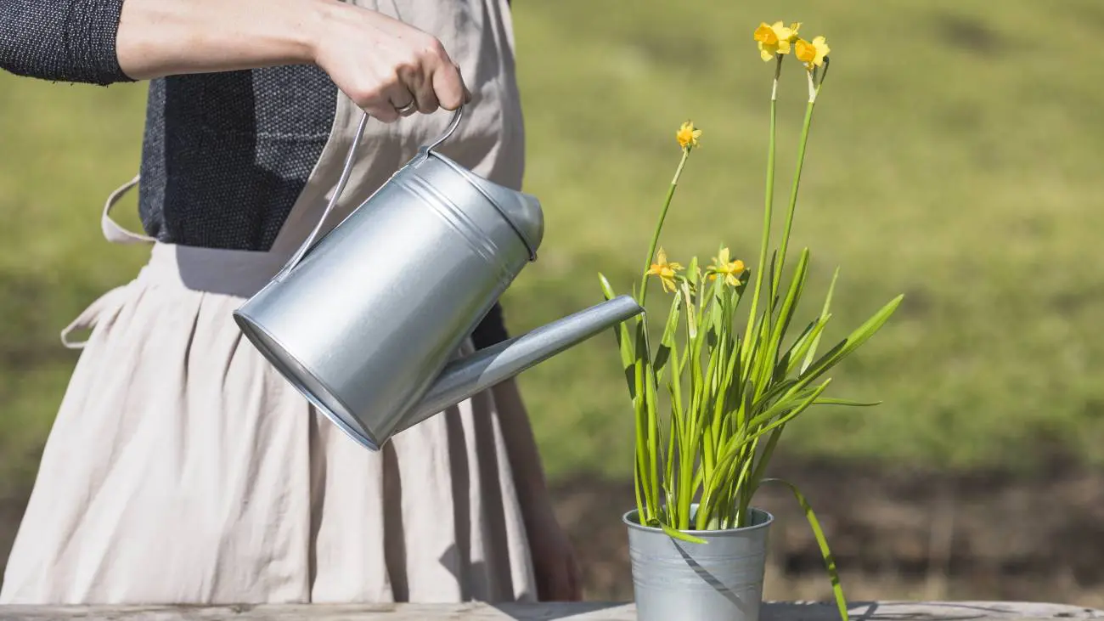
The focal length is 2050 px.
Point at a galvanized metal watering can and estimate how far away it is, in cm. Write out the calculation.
Position in the image: (409, 297)
Edge pixels: (274, 364), (542, 231)
Apparent size = √((542 - 274)² + (364 - 231)²) = 299 px
Physical size ≈ 21.7 cm
Distance from the camera = focal length · physical size / apparent size = 2050 · 21.7 / 299 = 148.8 cm
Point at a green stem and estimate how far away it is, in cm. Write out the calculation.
Position in the image: (766, 205)
Edge pixels: (746, 341), (780, 54)
Apparent size = √((780 - 746)² + (341 - 54)²) = 289 px
Physical size ≈ 21.6 cm
Distance from the camera = focal length · physical size / apparent size = 2050 · 21.6 / 289 = 153.2 cm
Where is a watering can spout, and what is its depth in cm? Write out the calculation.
Position in the image: (517, 357)
Edge pixels: (396, 430), (633, 300)
Apparent size = √((633 - 396)² + (430 - 300)²) = 270 px
Physical size ≈ 20.2 cm
Distance from the camera = focal length · physical size / apparent size = 2050 · 20.2 / 270 = 153.4 cm
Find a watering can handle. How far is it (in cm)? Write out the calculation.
Position in the image: (346, 179)
Edge pixels: (273, 279), (463, 104)
Apparent size = √((463 - 273)² + (279 - 104)²) = 258 px
Physical size ≈ 18.9 cm
Distance from the camera = focal length · physical size / apparent size = 2050 · 18.9 / 258 = 150.2 cm
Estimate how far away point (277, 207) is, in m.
1.85
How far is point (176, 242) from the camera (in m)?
1.90
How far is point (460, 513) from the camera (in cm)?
192.5
